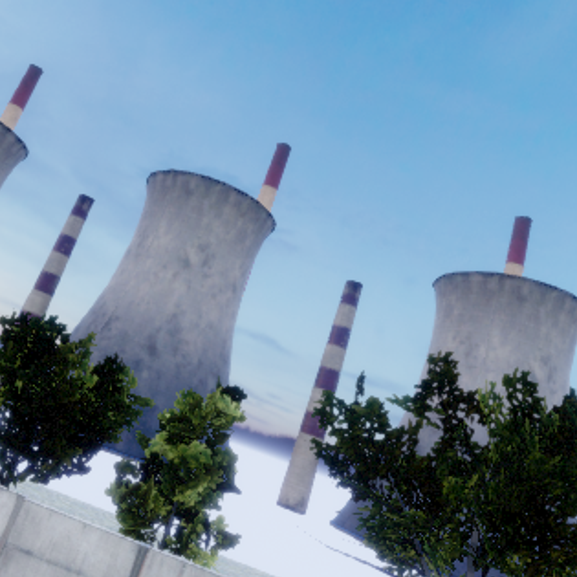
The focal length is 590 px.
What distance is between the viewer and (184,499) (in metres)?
17.3

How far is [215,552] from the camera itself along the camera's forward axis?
57.2 ft

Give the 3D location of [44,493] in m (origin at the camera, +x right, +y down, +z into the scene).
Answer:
(-14.65, 12.07, 34.84)

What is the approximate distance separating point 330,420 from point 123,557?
7802 mm

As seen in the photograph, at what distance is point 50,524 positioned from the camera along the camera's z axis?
12.6 metres

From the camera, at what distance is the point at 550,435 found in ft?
57.6

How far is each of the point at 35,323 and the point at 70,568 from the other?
25.5 ft

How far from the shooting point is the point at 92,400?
19.1m

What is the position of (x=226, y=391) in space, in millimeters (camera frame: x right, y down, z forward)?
(-2130, 3238, 19165)

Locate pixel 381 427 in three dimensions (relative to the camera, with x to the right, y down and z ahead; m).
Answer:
(2.60, 4.00, 18.03)

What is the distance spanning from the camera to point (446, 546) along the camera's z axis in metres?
15.8

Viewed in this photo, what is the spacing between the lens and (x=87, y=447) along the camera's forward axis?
20.8 m

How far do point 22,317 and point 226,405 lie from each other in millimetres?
7200

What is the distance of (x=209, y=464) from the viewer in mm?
17921

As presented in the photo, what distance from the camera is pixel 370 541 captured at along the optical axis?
1734 cm

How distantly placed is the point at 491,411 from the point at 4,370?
48.3 feet

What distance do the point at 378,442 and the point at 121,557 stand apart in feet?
30.1

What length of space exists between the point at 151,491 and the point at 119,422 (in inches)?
103
